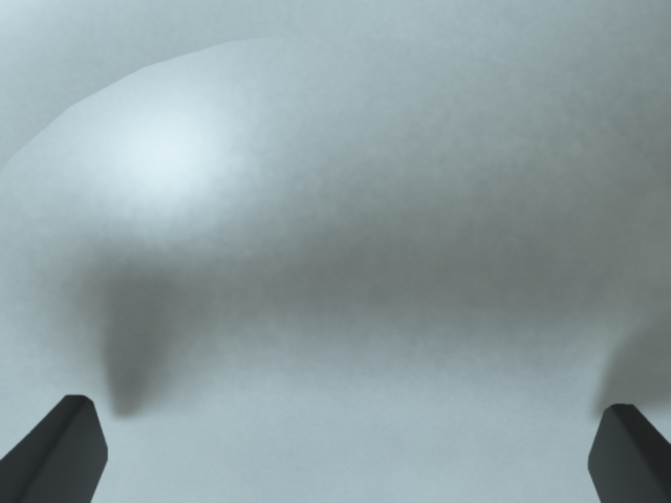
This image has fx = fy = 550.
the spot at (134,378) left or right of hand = left
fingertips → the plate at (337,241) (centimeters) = 3.3
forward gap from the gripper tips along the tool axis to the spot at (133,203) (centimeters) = 0.9
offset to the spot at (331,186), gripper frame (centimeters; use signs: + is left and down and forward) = (0.3, -4.1, 0.9)
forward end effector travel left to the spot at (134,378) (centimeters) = 0.8
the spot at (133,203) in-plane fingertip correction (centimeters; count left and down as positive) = (3.3, -3.8)
